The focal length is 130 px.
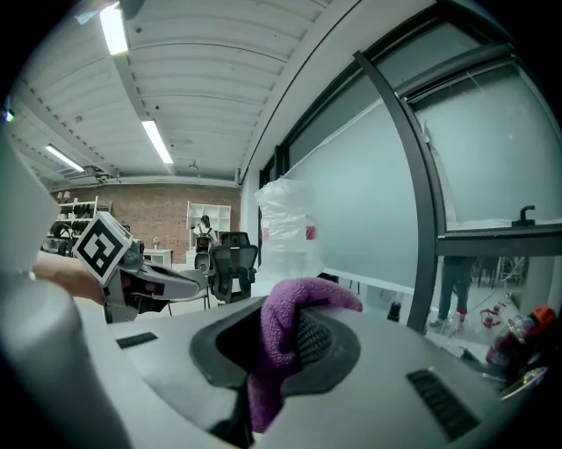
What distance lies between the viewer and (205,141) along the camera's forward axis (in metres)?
2.007

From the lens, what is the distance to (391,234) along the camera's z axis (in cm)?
62.7

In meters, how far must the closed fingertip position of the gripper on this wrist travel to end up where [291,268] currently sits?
0.404

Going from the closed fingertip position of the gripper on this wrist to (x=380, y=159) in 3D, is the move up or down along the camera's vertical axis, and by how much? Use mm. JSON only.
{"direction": "up", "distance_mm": 485}

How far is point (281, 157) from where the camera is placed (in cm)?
196.7

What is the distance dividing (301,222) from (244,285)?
122.8cm

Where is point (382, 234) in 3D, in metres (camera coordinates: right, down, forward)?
(0.603, 0.034, 0.677)

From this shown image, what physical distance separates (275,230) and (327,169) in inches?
35.92

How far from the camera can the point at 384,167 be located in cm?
64.0

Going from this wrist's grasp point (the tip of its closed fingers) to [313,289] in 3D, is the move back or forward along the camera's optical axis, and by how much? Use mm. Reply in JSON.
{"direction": "back", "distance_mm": 21}

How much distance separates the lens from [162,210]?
2.694 metres

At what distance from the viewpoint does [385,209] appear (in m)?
0.661

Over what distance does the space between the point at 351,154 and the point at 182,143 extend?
280.6 cm

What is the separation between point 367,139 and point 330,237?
0.797 metres

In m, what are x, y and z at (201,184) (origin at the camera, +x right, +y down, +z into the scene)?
(-2.022, -1.130, 2.999)

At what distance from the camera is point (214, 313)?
71mm

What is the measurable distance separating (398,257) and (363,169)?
1.959ft

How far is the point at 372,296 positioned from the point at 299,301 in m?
1.165

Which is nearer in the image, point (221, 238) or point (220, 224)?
point (221, 238)

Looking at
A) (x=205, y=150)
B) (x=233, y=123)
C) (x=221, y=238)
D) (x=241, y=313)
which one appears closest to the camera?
(x=241, y=313)

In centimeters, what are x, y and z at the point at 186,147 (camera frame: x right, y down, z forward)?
(-185.1, -159.6, 204.4)

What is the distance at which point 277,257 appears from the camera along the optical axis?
0.505m

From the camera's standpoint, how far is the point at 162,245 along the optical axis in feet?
8.761

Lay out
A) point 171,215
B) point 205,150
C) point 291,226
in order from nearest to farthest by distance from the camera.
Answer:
point 291,226, point 205,150, point 171,215

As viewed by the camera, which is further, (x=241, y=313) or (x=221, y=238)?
(x=221, y=238)

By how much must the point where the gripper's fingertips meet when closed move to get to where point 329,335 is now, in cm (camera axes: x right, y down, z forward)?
(3.1, 0.0, -5.3)

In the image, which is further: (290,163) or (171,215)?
(171,215)
